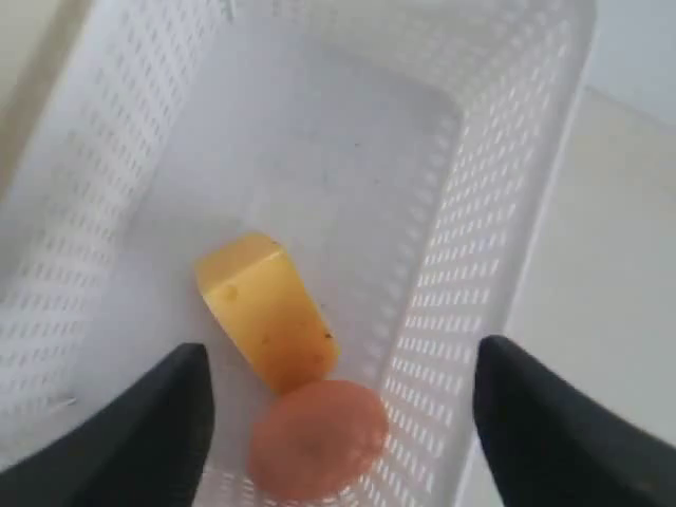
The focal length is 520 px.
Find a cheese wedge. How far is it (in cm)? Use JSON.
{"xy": [264, 311], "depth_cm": 19.4}
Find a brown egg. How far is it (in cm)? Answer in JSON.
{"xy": [317, 439], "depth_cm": 18.9}
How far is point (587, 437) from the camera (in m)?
0.075
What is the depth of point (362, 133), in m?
0.247
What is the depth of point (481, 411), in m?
0.084
